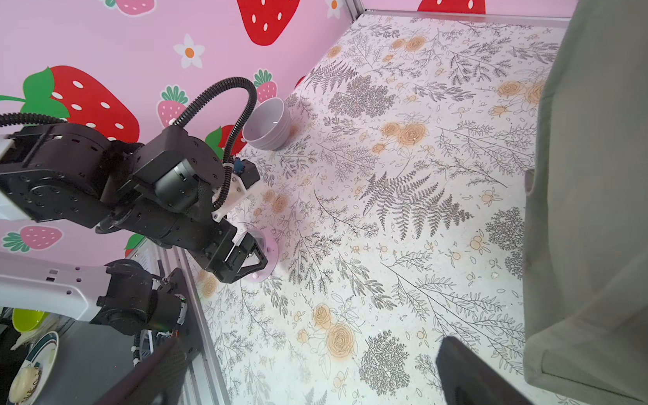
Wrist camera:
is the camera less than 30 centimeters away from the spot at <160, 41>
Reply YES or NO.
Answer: NO
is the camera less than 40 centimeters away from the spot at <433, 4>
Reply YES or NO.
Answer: NO
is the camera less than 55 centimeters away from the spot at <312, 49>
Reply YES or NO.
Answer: NO
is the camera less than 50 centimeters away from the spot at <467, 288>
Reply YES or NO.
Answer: YES
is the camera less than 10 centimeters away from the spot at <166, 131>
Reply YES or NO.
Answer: NO
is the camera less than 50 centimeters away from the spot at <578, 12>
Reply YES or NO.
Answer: YES
